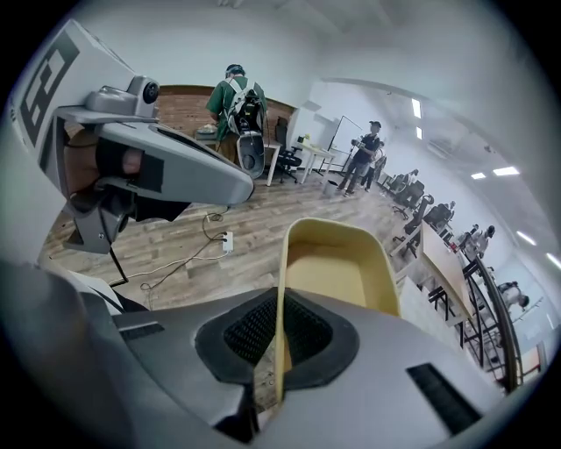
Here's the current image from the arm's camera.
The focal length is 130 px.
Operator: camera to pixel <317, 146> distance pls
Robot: 2.83 m
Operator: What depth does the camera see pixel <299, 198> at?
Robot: 2.32 m
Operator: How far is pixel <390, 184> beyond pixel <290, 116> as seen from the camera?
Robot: 2.66 m
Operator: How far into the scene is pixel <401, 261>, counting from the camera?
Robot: 1.76 m
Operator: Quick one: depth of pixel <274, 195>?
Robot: 2.18 m
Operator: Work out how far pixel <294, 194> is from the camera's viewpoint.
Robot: 2.39 m
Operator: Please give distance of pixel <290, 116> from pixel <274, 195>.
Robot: 1.76 m
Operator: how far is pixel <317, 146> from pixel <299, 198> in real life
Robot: 1.58 m
